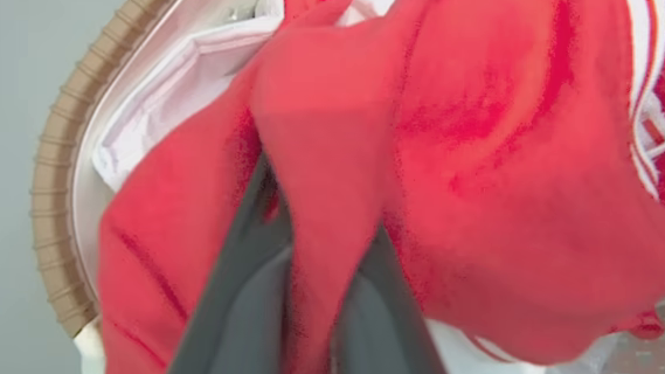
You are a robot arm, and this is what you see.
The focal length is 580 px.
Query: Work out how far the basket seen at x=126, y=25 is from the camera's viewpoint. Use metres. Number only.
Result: 0.167
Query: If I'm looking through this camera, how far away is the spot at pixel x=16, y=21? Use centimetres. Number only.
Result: 30.8
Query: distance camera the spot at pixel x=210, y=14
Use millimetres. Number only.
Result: 193
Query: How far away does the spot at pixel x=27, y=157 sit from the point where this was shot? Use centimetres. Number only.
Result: 31.0
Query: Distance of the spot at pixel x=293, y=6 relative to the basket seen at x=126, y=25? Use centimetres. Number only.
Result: 6.8
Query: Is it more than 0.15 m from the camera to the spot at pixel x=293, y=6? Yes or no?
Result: yes
